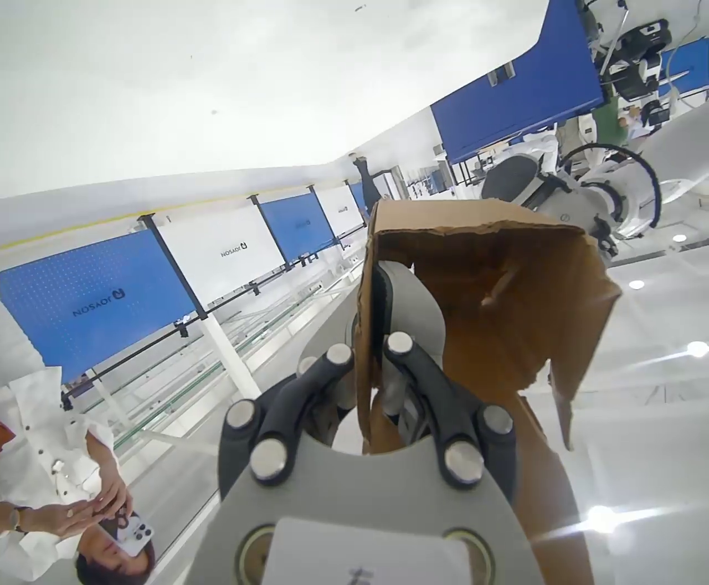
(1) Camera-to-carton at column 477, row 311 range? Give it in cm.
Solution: 18.6
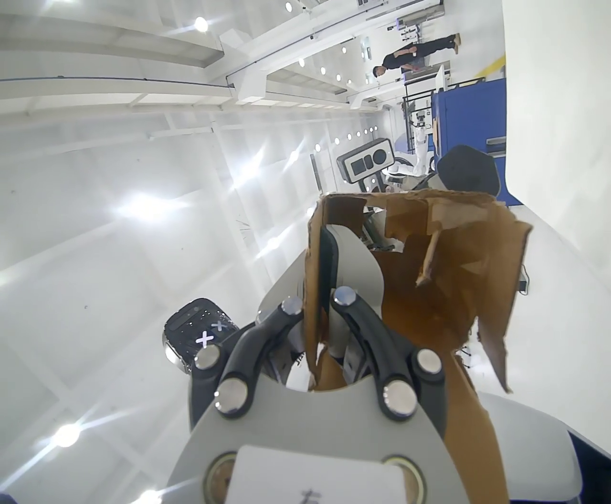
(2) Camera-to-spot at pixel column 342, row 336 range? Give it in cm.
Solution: 8.6
